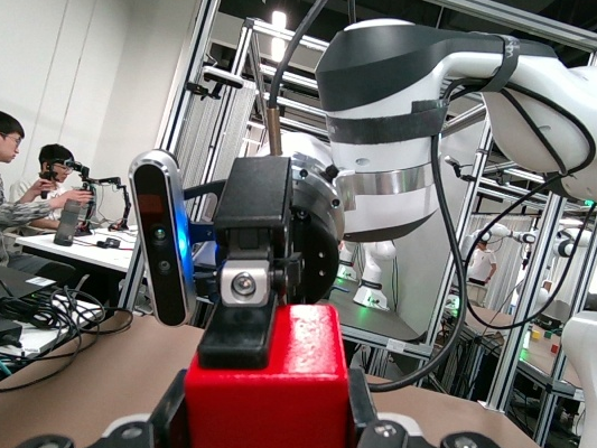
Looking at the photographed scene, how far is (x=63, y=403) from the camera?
740mm

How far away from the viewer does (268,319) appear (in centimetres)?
14.6

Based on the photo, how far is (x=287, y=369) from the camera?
13.3 centimetres

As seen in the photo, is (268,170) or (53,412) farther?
(53,412)

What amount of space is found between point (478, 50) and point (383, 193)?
0.151 metres

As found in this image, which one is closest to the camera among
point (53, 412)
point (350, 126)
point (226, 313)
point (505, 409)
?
point (226, 313)

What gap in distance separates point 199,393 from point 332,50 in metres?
0.321

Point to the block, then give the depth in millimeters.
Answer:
(266, 402), 129 millimeters

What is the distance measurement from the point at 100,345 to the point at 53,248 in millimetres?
1259

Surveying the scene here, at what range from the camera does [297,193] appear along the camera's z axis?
0.289m

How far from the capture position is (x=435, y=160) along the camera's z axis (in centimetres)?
37.7

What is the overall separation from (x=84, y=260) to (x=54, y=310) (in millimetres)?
998

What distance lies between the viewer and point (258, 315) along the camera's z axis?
0.148 metres

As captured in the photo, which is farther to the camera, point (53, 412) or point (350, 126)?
point (53, 412)

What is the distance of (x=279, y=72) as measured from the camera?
1.020ft

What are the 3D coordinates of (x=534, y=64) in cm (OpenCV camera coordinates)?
(22.5, -15.2, 41.1)

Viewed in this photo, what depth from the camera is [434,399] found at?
4.269ft

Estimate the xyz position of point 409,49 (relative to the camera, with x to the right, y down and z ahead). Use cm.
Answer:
(9.0, -14.1, 35.2)
